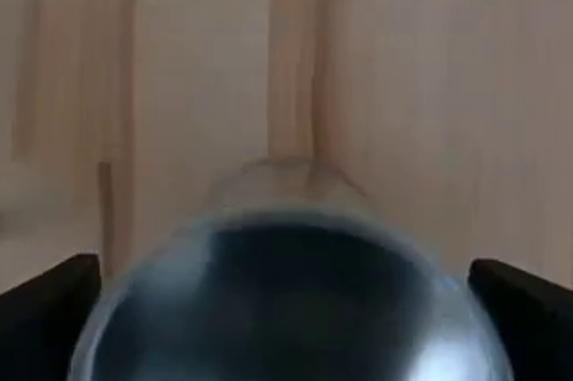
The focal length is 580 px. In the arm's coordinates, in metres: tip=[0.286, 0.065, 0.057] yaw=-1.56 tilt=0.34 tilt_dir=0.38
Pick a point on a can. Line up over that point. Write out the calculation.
Can: at (290, 353)
Going straight down, the gripper lands at: (298, 289)
Gap right in the picture ≈ -0.001 m
Gap up in the picture ≈ -0.005 m
Picture right, in the arm's axes = (cos(yaw), sin(yaw)) = (cos(-1.56), sin(-1.56)) = (0.011, -1.000)
Picture up, in the arm's axes = (-sin(yaw), cos(yaw)) = (1.000, 0.011)
Move = gap right * picture right + gap up * picture up = -0.001 * (0.011, -1.000) + (-0.005) * (1.000, 0.011) = (-0.005, 0.001) m
New position = tip + move = (0.286, 0.065) + (-0.005, 0.001) = (0.281, 0.066) m
Length of the move = sqrt((-0.005)^2 + 0.001^2) = 0.005 m
Lined up to begin with (within 0.02 m)? 0.005 < 0.02, so yes
